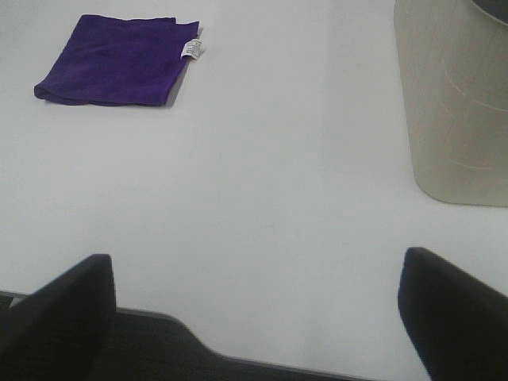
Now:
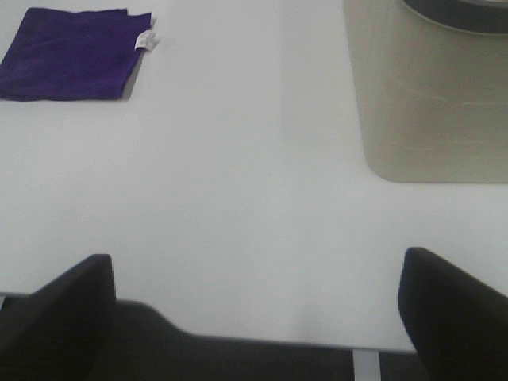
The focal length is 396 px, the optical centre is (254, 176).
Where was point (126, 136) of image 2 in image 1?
[167, 142]
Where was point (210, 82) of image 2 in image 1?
[254, 92]
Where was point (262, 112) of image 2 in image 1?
[306, 123]
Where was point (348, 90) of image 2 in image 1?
[398, 103]
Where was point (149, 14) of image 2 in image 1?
[197, 23]
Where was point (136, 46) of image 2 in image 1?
[183, 54]
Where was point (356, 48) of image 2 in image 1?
[410, 60]
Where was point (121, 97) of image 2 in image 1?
[164, 104]
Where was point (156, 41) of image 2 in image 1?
[202, 50]
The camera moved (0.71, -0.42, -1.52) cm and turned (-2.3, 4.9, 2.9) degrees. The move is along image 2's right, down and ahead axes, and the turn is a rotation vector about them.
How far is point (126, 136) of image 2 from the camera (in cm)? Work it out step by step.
In image 1: (167, 142)
Lens distortion: small
Without the rotation = (167, 142) rotated by (2.3, -4.9, -2.9) degrees = (128, 130)
Parallax in y = 130 - 136 = -6 px, too small to triangulate
Estimated depth ≈ 43.4 cm
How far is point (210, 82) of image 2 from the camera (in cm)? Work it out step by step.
In image 1: (254, 92)
Lens distortion: small
Without the rotation = (254, 92) rotated by (2.3, -4.9, -2.9) degrees = (215, 76)
Parallax in y = 76 - 82 = -6 px, too small to triangulate
Estimated depth ≈ 46.9 cm
